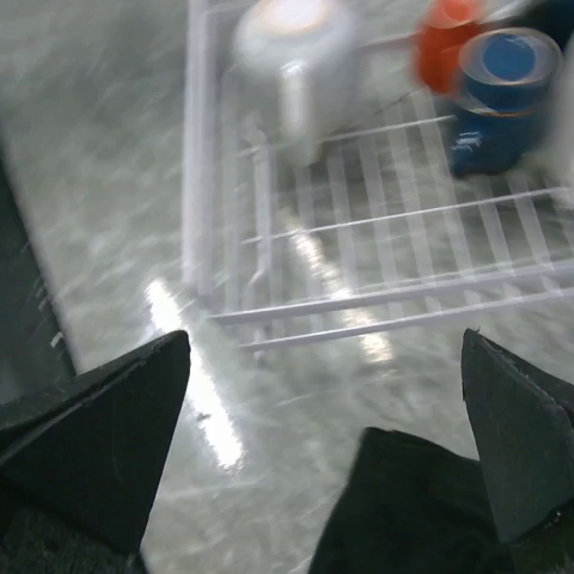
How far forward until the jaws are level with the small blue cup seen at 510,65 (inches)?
About 8.1 inches along the axis.

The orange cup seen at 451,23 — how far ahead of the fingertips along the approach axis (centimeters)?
Around 28.4 centimeters to go.

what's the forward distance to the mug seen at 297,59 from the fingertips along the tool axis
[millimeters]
Looks like 231 millimeters.

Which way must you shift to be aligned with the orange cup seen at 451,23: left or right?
Easy: right.

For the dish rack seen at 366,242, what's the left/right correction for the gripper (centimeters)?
That's 2.6 centimeters to the right.

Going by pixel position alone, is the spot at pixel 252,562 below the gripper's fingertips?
Yes.

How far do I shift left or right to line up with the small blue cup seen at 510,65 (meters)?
0.108 meters to the right, roughly.

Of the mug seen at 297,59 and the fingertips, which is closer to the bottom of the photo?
The fingertips are nearer the bottom of the photo than the mug seen at 297,59.

